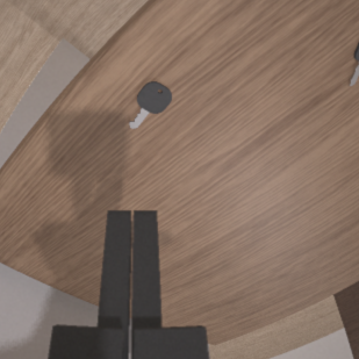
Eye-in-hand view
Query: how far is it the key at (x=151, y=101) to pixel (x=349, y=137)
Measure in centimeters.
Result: 20.8 cm
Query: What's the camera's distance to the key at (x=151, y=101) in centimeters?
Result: 25.0 cm
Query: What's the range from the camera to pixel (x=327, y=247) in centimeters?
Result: 43.6 cm
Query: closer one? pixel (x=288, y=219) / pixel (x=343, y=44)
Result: Pixel (x=343, y=44)
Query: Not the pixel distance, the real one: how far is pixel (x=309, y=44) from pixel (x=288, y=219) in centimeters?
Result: 21.8 cm
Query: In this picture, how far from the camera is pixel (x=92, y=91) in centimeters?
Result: 24.0 cm
